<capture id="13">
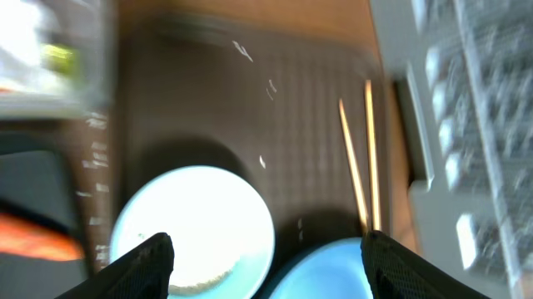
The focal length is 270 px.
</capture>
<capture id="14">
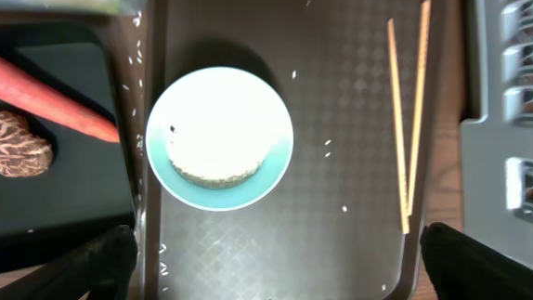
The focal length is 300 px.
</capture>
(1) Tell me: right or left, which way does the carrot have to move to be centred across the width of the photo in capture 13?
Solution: right
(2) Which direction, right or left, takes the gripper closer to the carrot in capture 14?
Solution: left
